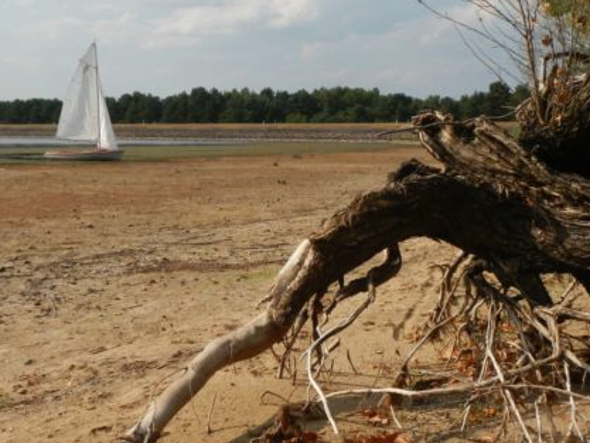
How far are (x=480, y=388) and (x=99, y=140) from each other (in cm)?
3542

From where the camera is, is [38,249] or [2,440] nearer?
[2,440]

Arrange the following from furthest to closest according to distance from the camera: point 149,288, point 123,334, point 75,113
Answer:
point 75,113 → point 149,288 → point 123,334

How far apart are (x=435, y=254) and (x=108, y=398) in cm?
543

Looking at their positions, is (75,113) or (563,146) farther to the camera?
(75,113)

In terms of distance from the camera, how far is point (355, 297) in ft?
26.6

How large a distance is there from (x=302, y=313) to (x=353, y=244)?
1.93 ft

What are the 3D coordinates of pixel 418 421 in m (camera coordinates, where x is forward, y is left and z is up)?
(4.65, -0.68, -1.10)

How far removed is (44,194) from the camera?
20478 mm

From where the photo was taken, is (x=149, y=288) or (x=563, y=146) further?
(x=149, y=288)

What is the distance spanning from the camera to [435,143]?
4.98 metres

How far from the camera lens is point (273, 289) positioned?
483cm

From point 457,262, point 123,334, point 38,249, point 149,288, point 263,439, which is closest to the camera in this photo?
point 263,439

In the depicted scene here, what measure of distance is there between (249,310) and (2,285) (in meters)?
3.37

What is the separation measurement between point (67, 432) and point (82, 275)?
552 centimetres

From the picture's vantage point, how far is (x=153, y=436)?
434cm

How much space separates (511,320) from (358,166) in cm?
2906

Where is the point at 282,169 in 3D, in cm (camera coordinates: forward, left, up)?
(3096, 47, 192)

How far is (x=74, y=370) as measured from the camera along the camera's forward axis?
642 cm

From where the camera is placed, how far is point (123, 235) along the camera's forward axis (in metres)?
13.8

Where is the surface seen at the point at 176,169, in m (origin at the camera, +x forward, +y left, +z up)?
(30.93, 4.38, 1.93)

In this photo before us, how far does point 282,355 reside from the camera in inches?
221

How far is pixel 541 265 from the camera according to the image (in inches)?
187
